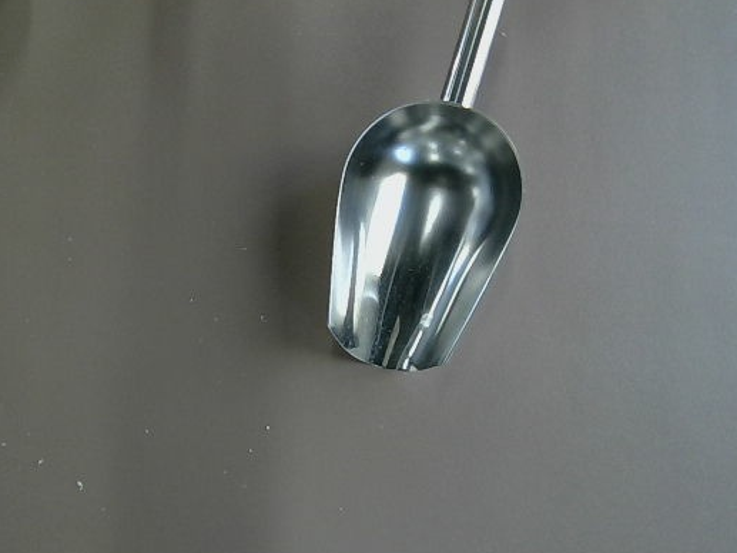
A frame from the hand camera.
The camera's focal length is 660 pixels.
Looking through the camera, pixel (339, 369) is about 37.9 cm away.
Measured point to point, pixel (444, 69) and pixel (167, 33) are 17.2 cm apart.
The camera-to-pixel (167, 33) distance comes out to 40.8 cm.
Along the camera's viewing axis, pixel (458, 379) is 37.9 cm out.
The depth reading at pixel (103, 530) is 36.5 cm.
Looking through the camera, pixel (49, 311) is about 38.3 cm away.
